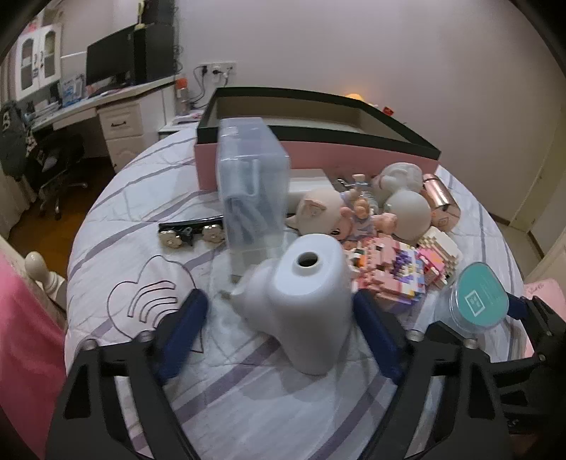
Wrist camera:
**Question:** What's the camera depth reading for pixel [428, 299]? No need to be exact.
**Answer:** about 124 mm

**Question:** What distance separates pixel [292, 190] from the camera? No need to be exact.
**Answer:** about 165 mm

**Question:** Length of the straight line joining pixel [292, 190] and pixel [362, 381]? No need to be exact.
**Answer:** about 138 mm

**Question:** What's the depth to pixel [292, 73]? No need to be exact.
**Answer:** about 1084 mm

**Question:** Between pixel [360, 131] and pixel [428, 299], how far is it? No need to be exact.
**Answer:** about 332 mm

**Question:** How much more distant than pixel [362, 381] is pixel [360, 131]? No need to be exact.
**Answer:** about 268 mm

